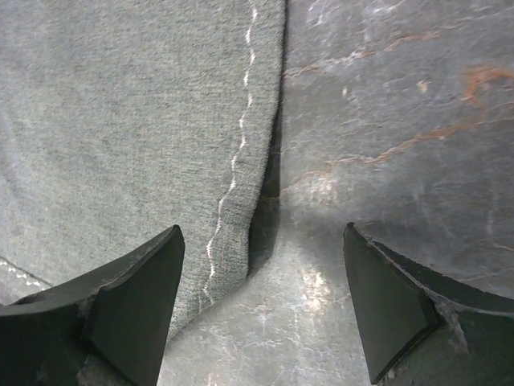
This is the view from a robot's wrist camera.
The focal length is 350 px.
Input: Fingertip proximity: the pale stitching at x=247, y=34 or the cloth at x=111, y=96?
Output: The pale stitching
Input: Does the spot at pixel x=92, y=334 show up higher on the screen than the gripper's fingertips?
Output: No
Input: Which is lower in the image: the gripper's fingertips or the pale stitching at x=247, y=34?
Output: The gripper's fingertips
